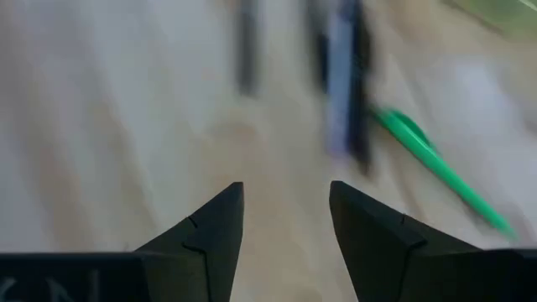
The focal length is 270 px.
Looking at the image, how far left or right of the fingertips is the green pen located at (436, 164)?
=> 0.123 m right
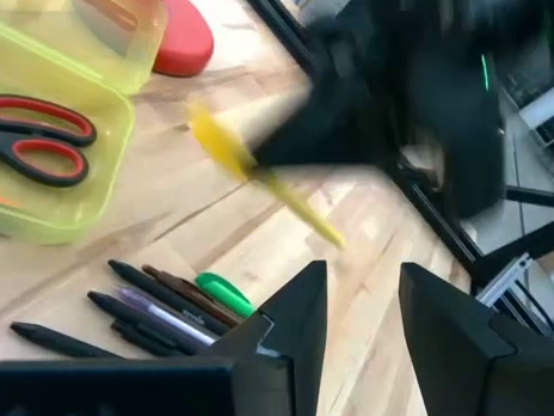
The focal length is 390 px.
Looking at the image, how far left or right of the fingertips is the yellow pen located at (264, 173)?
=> 0.046 m left
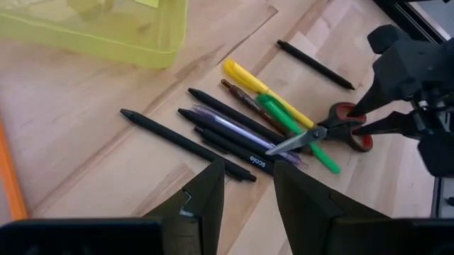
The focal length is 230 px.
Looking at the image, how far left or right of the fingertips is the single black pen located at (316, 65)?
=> 0.120 m right
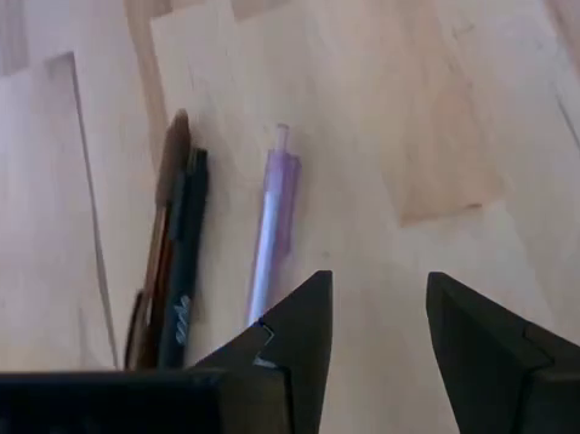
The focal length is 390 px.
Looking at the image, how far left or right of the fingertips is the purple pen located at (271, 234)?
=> 0.041 m left
